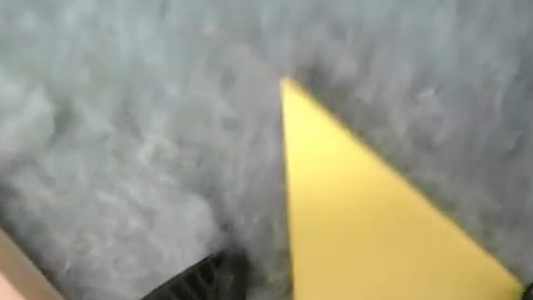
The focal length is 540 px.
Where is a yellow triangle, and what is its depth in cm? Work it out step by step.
Position in the image: (397, 291)
Opposite edges: (293, 272), (495, 260)
Span in the image = sqrt((495 - 293)^2 + (272 - 260)^2) = 202 px
Real span ≈ 4.2 cm
Depth = focal length * real span / span in the image = 540 * 4.2 / 202 = 11.2 cm
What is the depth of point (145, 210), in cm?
11.2
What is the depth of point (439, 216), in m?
0.11
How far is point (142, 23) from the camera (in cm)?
9.9
